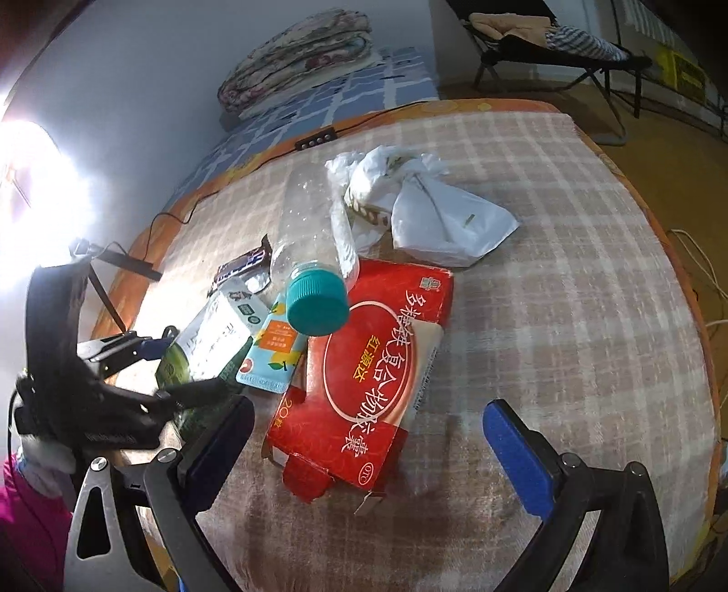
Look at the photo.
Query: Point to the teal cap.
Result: (316, 301)
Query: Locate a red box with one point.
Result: (364, 364)
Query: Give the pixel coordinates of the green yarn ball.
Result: Can't see any green yarn ball
